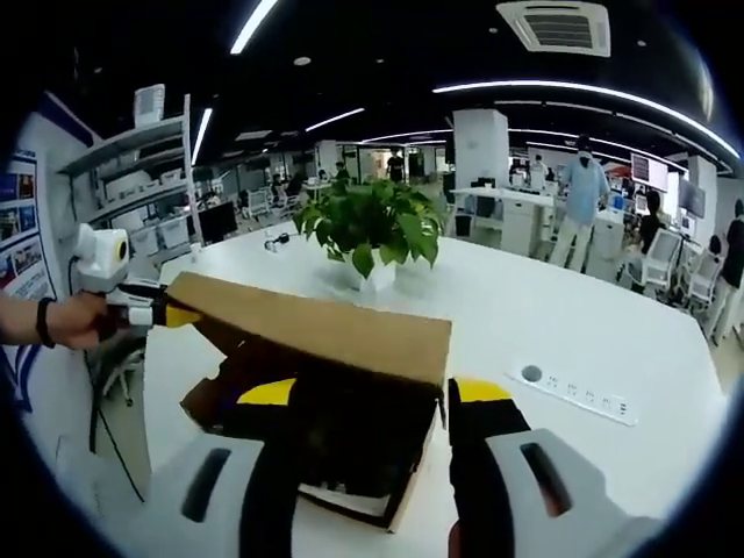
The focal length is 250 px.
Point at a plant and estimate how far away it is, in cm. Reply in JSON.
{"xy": [386, 215], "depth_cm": 52.9}
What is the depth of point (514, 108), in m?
3.650
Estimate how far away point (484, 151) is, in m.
4.045
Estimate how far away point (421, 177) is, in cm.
555.1
